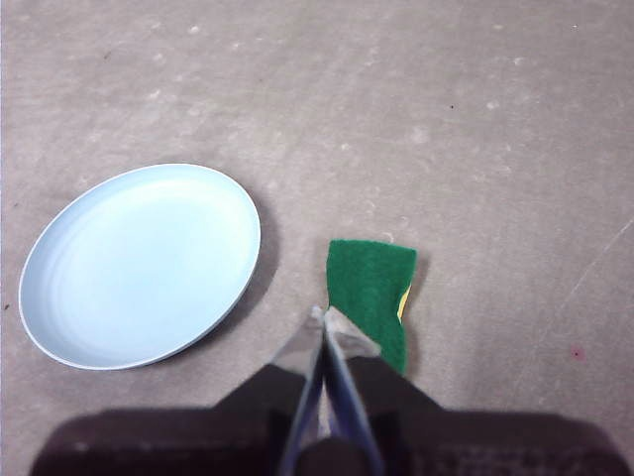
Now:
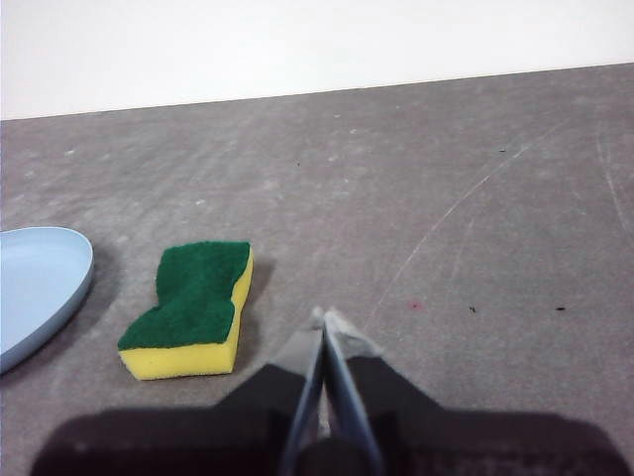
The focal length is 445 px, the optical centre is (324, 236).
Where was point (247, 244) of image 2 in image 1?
[413, 251]
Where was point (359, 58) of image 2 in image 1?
out of view
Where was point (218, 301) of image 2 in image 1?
[390, 324]
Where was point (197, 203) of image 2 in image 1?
[342, 148]
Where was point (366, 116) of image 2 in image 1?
[535, 35]
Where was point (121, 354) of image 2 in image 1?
hidden
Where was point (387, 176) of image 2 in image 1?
[558, 151]
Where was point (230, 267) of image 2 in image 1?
[398, 280]
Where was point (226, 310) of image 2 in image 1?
[400, 339]
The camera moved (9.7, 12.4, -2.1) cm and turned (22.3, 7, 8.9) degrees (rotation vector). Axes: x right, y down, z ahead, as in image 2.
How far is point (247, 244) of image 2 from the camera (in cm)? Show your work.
Match in image 1: (413, 251)
Lens distortion: small
Corrected for the turn = (413, 251) rotated by (-22.3, -7, -8.9) degrees = (378, 422)
Disparity in y = 422 - 244 = 178 px
Pixels from centre = 422 - 236 = 186 px
Depth = (focal length × move down - pixels from centre × move ahead) / disparity = (445 × 12.4 - 186 × (-2.1)) / 178 = (5518 - (-390.6)) / 178 = 5908.6 / 178 = 33.2 cm
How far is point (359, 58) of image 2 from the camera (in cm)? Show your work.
Match in image 1: out of view, so can't triangulate
Depth ≈ 72.3 cm
